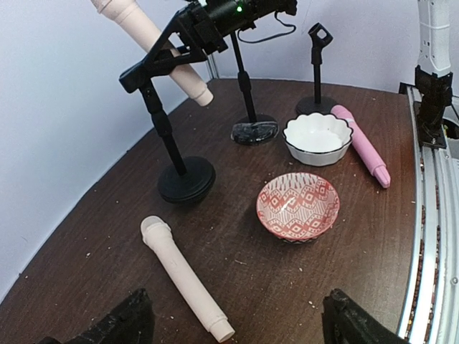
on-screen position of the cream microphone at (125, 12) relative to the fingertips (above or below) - above
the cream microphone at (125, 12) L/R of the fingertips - left
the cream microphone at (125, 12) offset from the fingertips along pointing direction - 20.9 centimetres
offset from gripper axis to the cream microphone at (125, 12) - left by 13.1 centimetres, up by 17.3 centimetres
